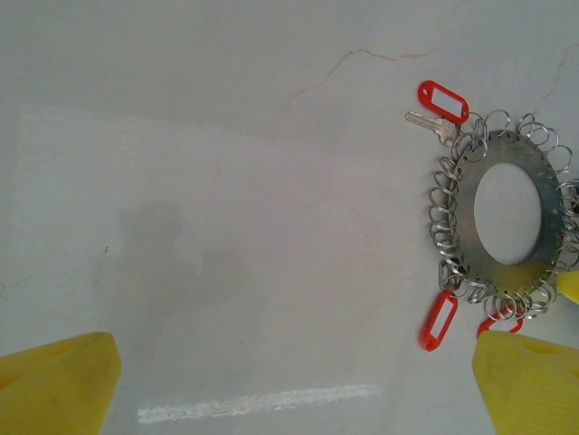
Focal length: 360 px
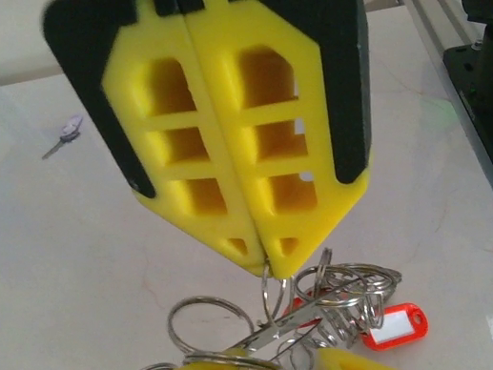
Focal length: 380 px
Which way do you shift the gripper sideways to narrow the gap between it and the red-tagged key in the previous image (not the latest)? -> right
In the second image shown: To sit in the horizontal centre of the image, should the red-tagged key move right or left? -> left
